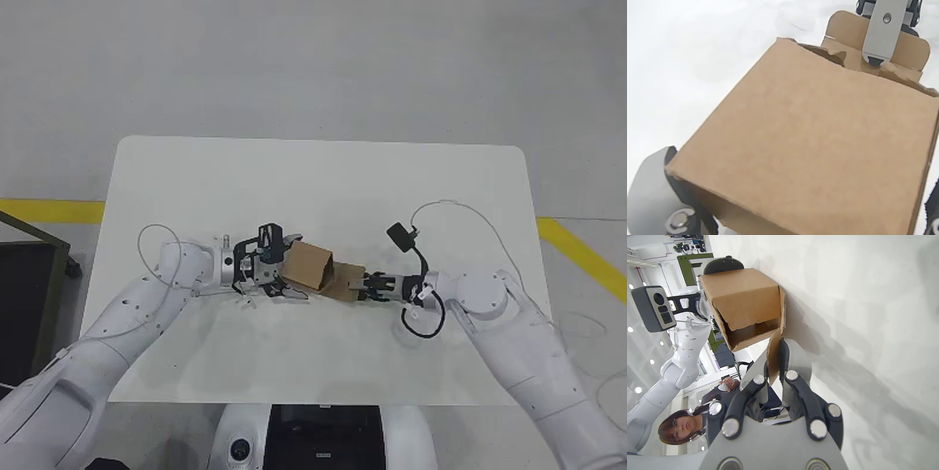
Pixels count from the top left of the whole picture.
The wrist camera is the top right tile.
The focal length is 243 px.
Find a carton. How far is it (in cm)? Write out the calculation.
Location: (813, 155)
Edge pixels: (731, 90), (925, 181)
Size in pixels = sqrt((925 - 731)**2 + (181 - 90)**2) = 214 px
Physical size ~ 8.7 cm
Distance = focal length * physical size / size in pixels = 243 * 8.7 / 214 = 9.9 cm
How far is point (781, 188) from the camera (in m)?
0.09
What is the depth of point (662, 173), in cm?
8.9
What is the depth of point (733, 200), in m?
0.08
